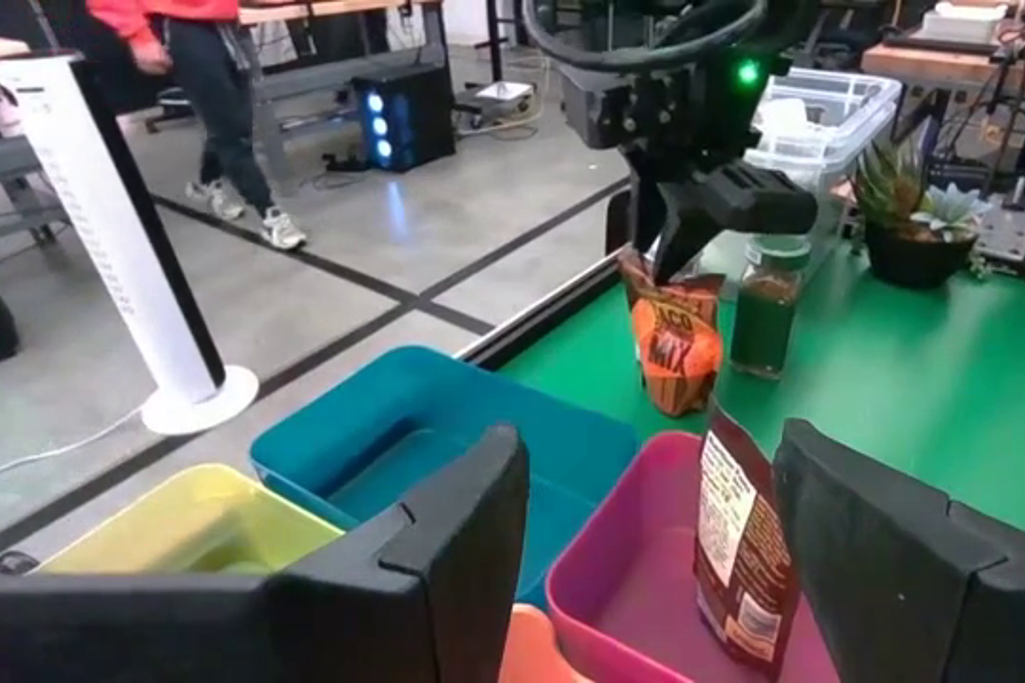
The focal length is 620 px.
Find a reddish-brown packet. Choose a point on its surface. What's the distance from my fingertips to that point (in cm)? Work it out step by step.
Where the fingertips would meet: at (649, 454), depth ≈ 11.0 cm
Reddish-brown packet: at (672, 310), depth ≈ 41.6 cm
Forward = object depth - fingertip depth = 41.6 - 11.0 = 30.6 cm
Right of the fingertips ≈ 4.4 cm
Down from the fingertips ≈ -4.4 cm
Total distance = √(forward² + right² + down²) = √(30.6² + 4.4² + (-4.4)²) = 31.2 cm
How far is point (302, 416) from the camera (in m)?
0.354
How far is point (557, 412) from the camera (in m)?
0.367
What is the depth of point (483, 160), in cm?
346.1
